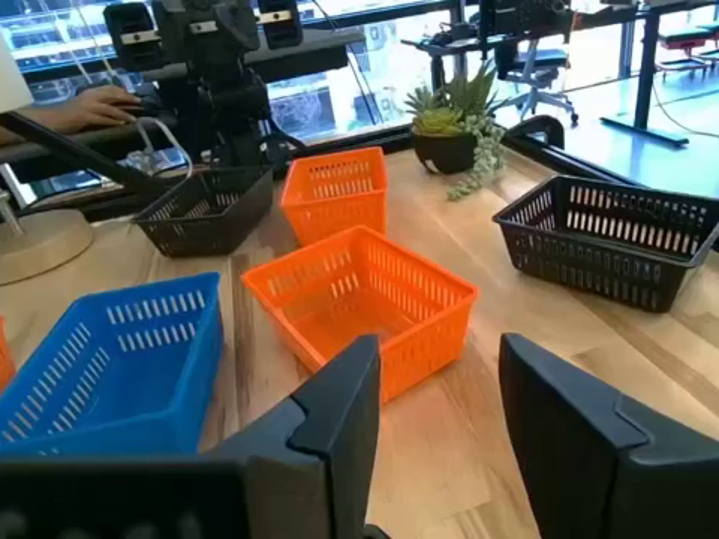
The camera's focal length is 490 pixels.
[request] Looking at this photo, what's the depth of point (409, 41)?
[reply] 2980 mm
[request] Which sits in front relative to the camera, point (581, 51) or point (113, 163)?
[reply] point (113, 163)
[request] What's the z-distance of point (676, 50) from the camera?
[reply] 4206 mm
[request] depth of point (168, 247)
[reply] 562 mm
